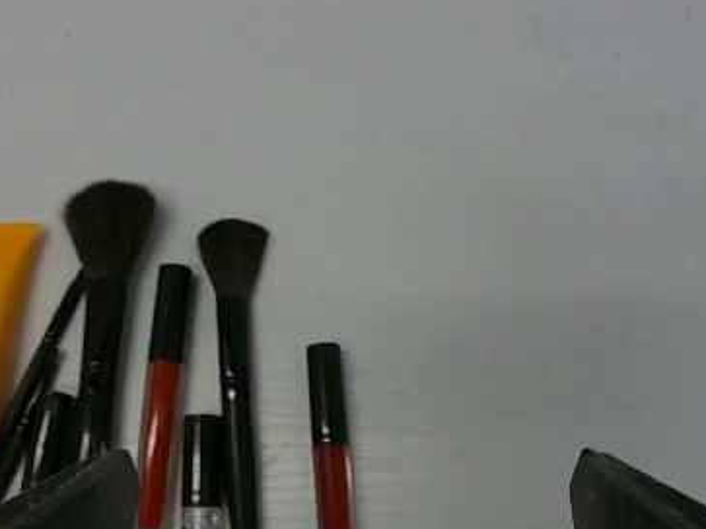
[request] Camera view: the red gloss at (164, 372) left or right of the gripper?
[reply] Left.
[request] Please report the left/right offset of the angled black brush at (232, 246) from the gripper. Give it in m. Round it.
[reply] 0.05 m left.
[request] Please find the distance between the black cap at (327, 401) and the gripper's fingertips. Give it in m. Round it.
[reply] 0.13 m.
